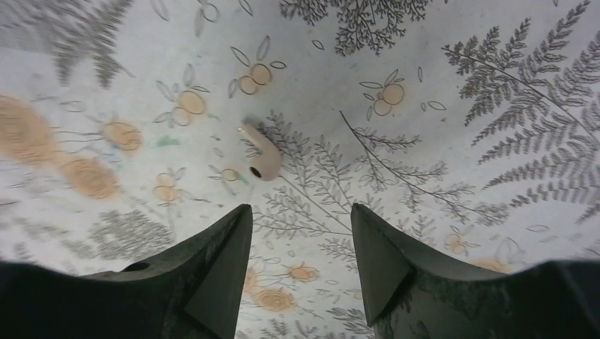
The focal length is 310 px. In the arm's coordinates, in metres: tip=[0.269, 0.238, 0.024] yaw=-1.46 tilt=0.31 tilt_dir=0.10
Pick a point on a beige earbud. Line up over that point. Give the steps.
Beige earbud: pixel (265, 164)
Spot straight below the gripper: (301, 182)
Gap right in the picture: about -0.019 m
Gap up in the picture: about 0.011 m
Picture right, in the arm's axes = (cos(yaw), sin(yaw)) = (cos(-1.46), sin(-1.46)) = (0.111, -0.994)
Picture up, in the arm's axes = (-sin(yaw), cos(yaw)) = (0.994, 0.111)
Move = gap right * picture right + gap up * picture up = -0.019 * (0.111, -0.994) + 0.011 * (0.994, 0.111) = (0.009, 0.020) m
Target = tip + move = (0.269, 0.238) + (0.009, 0.020) = (0.278, 0.258) m
Distance to move = sqrt(0.009^2 + 0.020^2) = 0.022 m
Lined up before the move (within 0.02 m)? 0.022 >= 0.02, so no
